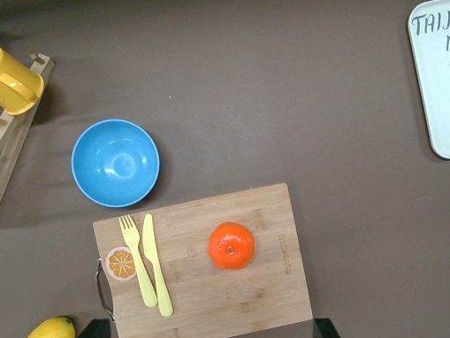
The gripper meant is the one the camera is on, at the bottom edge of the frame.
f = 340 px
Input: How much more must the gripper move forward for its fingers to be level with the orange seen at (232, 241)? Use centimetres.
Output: 35 centimetres or so.
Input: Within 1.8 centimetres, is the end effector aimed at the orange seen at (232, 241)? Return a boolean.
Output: false
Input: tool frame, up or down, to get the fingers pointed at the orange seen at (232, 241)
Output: It's down in the gripper's frame.
